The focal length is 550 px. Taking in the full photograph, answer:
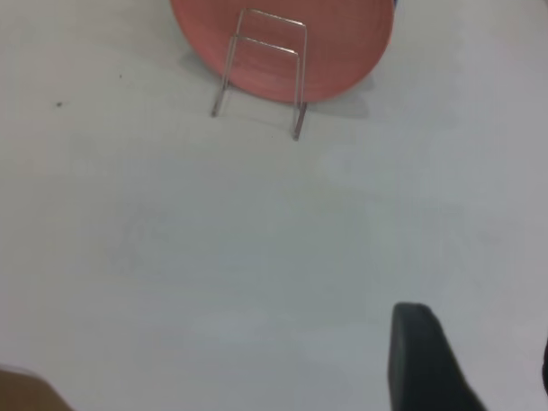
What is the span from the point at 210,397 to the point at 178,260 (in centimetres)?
11.6

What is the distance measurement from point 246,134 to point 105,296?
0.21 meters

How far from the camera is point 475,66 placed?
2.066 feet

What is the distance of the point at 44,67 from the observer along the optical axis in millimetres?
560

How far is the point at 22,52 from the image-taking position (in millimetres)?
567

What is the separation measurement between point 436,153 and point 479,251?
0.366 ft

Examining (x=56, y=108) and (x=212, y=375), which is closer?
(x=212, y=375)

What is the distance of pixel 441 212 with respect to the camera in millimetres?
519

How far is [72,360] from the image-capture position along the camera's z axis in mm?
412

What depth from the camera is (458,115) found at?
1.926ft

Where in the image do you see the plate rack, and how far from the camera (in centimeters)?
[301,80], 55.3 centimeters

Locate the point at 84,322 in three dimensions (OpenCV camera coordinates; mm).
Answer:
(-148, 91, 428)

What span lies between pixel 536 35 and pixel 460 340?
41.8 cm

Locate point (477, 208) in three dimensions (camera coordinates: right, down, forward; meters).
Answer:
(0.194, 0.003, 0.526)

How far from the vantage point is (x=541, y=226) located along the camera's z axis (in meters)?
0.52

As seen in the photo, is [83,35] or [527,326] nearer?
[527,326]

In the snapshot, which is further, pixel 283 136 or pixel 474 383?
pixel 283 136

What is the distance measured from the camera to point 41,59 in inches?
22.24
